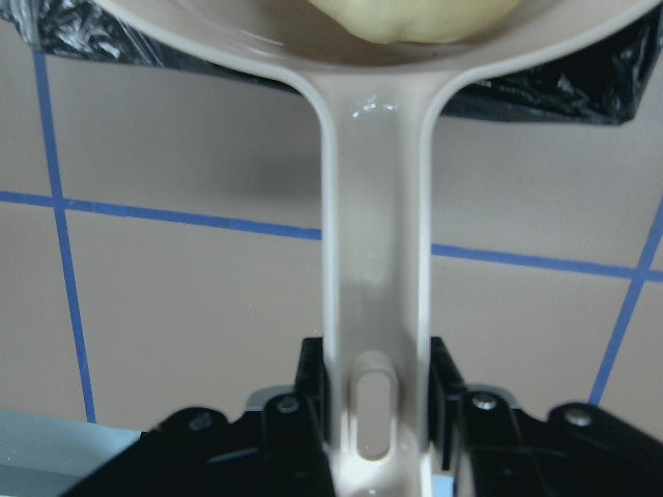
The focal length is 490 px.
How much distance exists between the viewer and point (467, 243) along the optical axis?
1.226 feet

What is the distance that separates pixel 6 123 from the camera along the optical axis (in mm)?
377

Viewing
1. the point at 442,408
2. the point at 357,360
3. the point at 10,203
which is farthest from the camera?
the point at 10,203

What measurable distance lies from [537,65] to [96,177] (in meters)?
0.33

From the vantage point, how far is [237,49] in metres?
0.16

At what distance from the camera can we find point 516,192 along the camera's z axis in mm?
355

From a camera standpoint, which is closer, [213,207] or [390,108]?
[390,108]

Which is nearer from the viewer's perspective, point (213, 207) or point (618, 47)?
point (618, 47)

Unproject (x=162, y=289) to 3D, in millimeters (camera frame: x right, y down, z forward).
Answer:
(-153, 36, 418)

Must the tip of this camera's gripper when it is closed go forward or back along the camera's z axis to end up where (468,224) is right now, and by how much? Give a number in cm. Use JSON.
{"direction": "forward", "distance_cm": 20.9}

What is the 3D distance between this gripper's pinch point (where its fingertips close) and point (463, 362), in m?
0.28

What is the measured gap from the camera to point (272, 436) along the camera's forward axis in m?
0.10

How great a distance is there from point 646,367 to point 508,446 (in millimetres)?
386

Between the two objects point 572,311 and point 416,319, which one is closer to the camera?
point 416,319

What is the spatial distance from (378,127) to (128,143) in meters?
0.30

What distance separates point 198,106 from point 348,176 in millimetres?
257

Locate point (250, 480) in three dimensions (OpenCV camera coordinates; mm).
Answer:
(-16, 43, 89)

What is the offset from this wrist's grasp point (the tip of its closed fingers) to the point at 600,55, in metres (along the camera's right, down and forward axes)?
(0.108, -0.127, 0.063)

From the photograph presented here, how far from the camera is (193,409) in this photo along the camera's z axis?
10.9 cm

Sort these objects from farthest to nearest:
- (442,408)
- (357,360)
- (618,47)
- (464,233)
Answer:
(464,233) > (618,47) > (357,360) > (442,408)

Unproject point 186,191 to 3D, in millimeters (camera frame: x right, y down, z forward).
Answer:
(-121, -44, 382)

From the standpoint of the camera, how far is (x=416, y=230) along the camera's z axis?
0.14 metres

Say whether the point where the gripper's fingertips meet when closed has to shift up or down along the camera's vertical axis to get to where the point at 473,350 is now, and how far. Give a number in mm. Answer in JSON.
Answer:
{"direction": "down", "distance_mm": 48}

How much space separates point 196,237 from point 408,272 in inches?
11.43

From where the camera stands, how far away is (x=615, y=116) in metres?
0.23

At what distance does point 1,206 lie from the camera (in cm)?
40.5

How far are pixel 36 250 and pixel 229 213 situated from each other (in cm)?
17.9
